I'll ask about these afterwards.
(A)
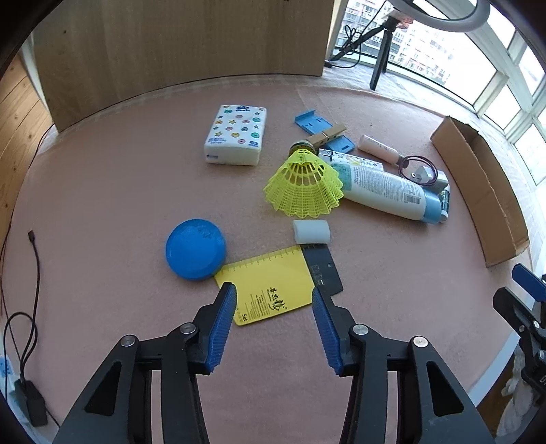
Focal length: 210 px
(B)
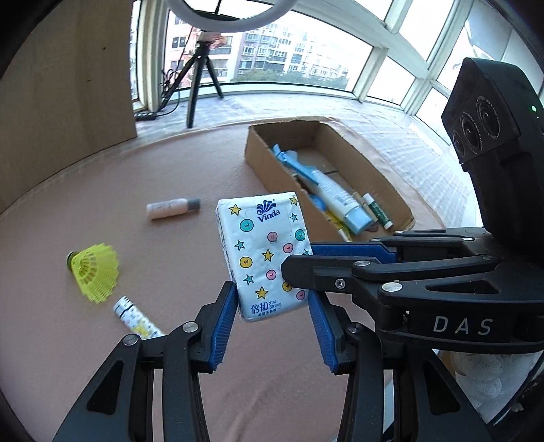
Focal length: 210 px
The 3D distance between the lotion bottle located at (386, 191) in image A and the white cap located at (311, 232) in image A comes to 8.8 cm.
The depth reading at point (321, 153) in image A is 20.8 cm.
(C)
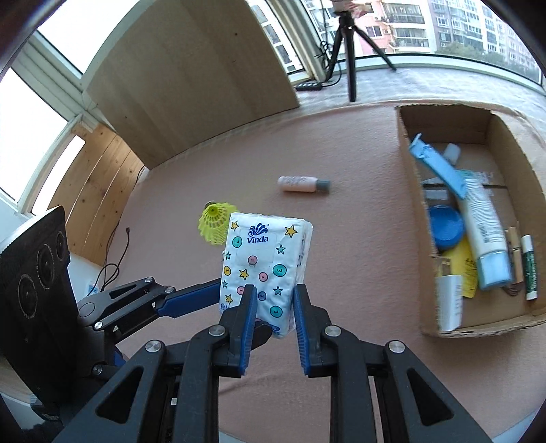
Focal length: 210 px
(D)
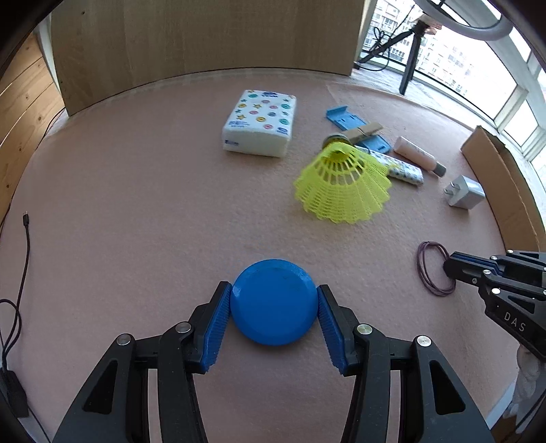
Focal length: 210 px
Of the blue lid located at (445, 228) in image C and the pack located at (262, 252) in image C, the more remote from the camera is the blue lid.
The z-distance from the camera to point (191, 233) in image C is 35.4 cm.
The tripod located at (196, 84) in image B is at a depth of 32.5 cm.
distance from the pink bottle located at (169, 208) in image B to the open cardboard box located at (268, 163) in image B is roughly 14.5 cm
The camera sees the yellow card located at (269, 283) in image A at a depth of 16.2 cm.
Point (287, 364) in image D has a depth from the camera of 10.9 cm.
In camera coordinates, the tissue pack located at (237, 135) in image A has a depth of 18.2 cm.
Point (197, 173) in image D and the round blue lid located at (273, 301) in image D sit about 11.8 cm from each other.
